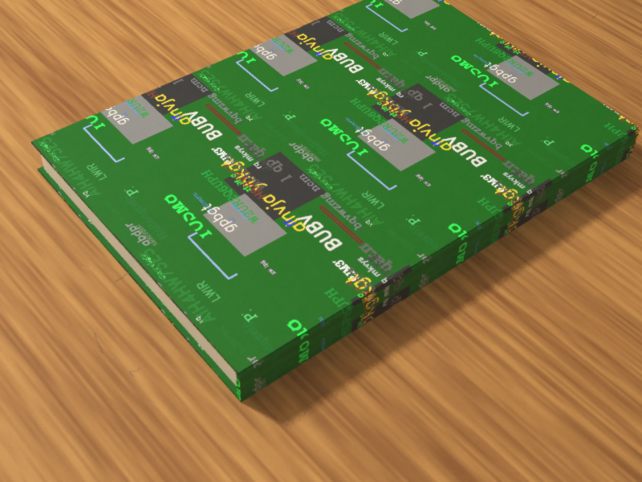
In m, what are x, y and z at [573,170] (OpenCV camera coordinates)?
(0.092, -0.026, 0.348)

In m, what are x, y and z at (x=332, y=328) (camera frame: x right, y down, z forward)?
(0.004, 0.028, 0.299)

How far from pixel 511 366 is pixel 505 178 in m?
0.074

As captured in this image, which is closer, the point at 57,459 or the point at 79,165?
the point at 57,459

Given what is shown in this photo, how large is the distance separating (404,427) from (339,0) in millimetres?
231

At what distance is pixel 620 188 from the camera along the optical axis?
363 mm

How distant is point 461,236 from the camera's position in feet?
1.056

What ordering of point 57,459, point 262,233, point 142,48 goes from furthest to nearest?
point 142,48 → point 262,233 → point 57,459

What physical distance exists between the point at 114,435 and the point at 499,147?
0.569 ft

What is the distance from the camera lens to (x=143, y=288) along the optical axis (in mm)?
317

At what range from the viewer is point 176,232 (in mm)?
317

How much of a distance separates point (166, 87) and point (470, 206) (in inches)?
5.04

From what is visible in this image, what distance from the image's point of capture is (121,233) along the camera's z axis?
0.316 metres

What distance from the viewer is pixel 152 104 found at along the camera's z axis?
0.363 m

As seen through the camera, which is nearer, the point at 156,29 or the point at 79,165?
the point at 79,165

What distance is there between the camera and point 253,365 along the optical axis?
283 mm

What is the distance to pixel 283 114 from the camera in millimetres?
362

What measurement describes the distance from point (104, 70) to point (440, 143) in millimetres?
147

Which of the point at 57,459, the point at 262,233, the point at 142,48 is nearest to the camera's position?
the point at 57,459

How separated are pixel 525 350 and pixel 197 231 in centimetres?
11.5

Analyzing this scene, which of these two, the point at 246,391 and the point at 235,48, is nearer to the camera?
the point at 246,391

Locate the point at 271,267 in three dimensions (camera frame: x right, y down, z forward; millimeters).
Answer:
(-16, 8, 309)

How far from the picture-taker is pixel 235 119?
35.9 centimetres
